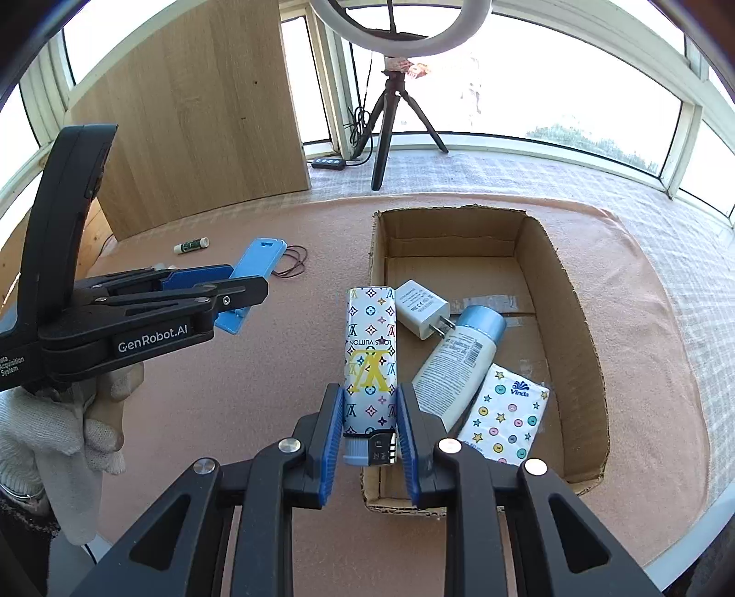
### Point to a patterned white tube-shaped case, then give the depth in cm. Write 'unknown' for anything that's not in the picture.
(370,363), 12 centimeters

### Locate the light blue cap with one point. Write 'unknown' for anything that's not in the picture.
(484,321)

